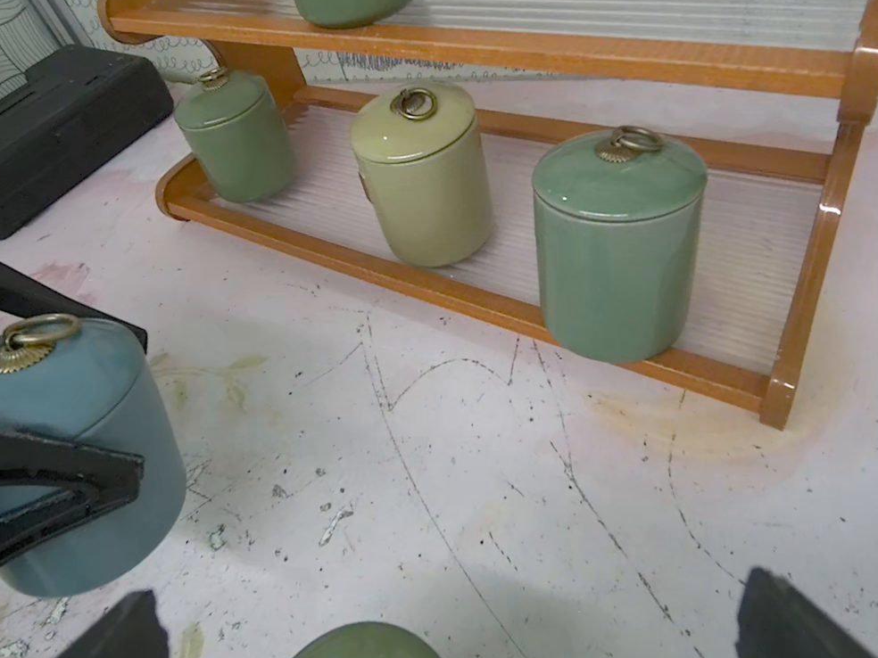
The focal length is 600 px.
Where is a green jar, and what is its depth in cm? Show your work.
Pixel: (227, 119)
Opposite edges: (196, 158), (278, 111)
Size in the image = sqrt((278 - 196)^2 + (158 - 111)^2) = 95 px
Actual size ≈ 7.2 cm
Depth = focal length * actual size / size in the image = 600 * 7.2 / 95 = 45.5 cm
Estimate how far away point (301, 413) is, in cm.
36.6
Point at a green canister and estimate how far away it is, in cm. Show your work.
Pixel: (412, 129)
Opposite edges: (364, 188), (485, 164)
Size in the image = sqrt((485 - 364)^2 + (188 - 164)^2) = 123 px
Actual size ≈ 7.5 cm
Depth = focal length * actual size / size in the image = 600 * 7.5 / 123 = 36.6 cm
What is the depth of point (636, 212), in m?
0.26
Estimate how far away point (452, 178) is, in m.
0.36
